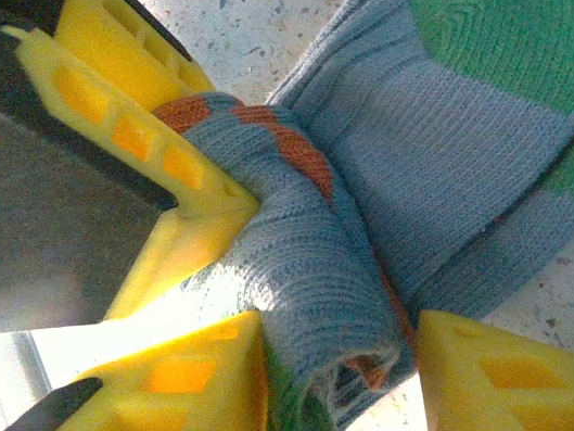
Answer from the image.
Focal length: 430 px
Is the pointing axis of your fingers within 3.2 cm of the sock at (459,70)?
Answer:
No
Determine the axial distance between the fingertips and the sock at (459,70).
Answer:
Looking down the gripper's axis, the fingertips are behind the sock at (459,70) by 3 cm.
